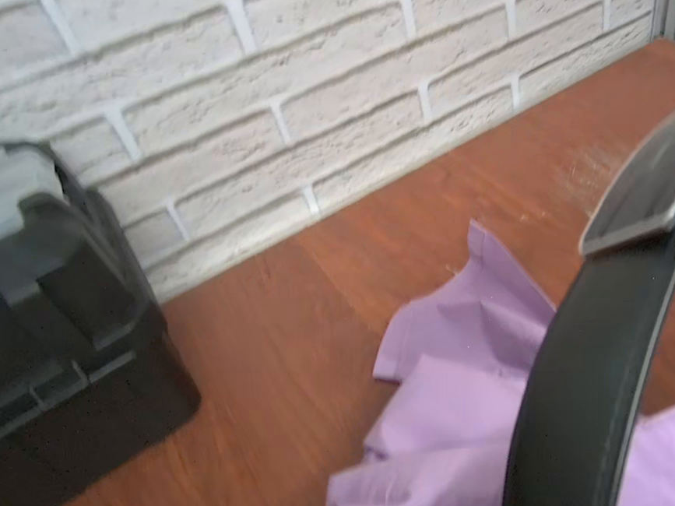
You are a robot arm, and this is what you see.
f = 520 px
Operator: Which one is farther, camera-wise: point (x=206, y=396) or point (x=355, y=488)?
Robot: point (x=206, y=396)
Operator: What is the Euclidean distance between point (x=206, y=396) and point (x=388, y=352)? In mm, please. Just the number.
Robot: 157
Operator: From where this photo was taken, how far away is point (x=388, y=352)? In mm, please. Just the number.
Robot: 442
